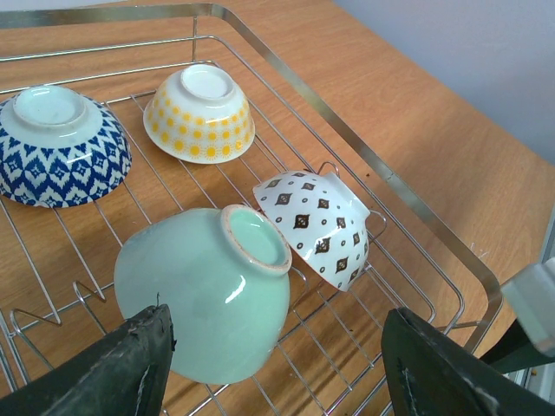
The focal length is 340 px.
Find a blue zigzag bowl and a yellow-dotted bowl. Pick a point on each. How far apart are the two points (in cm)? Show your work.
Blue zigzag bowl: at (64, 146), depth ≈ 26.0 cm
Yellow-dotted bowl: at (197, 119), depth ≈ 32.6 cm
Offset in the image plane ≈ 9.5 cm
Depth offset = 32.6 - 26.0 = 6.6 cm
Total distance = √(offset in the image plane² + depth offset²) = √(9.5² + 6.6²) = 11.6 cm
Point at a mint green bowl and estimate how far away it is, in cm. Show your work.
Location: (217, 264)
Edges: (116, 294), (289, 294)
Size in the image = 289 - 116 = 173 px
Physical size ≈ 9.9 cm
Distance = focal length × physical size / size in the image = 340 × 9.9 / 173 = 19.5 cm
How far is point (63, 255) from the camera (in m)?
0.282
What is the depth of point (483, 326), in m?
0.250
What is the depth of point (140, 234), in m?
0.212
